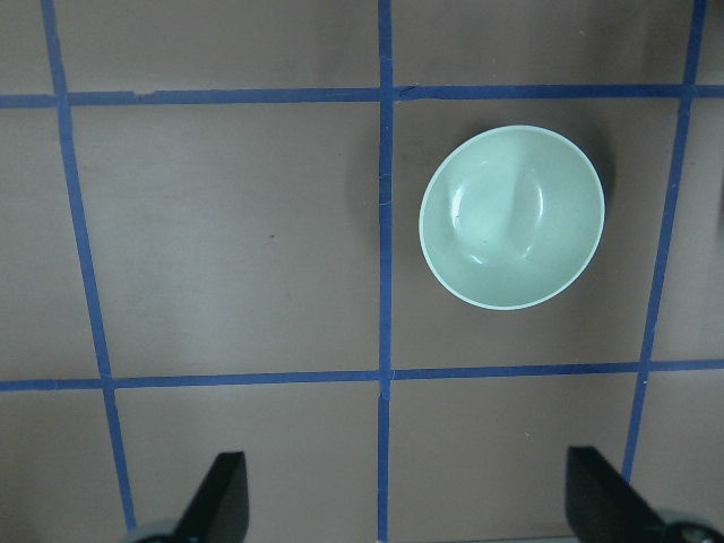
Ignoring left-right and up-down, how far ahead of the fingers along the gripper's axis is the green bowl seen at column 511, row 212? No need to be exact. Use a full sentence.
The forward distance from the fingertips along the approach axis to the green bowl seen at column 511, row 212 is 11 inches.

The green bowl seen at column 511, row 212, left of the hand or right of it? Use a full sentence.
To grasp the green bowl seen at column 511, row 212, the jaws have to slide right.

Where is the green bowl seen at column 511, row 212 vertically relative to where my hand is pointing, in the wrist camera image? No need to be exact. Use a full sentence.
In the gripper's frame, the green bowl seen at column 511, row 212 sits relative to its pointing line, up or down, at 3 inches up.

